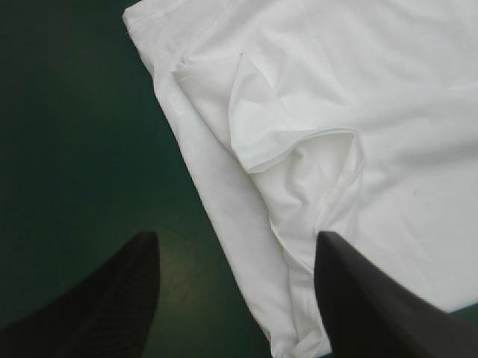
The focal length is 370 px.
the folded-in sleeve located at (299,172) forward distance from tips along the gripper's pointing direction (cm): 15.6
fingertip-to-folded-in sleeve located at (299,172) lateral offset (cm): 4.8 to the right
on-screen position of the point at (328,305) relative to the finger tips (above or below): below
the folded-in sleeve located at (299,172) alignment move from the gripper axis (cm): 4.8 to the right and 3.5 down
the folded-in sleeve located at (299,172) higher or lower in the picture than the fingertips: higher
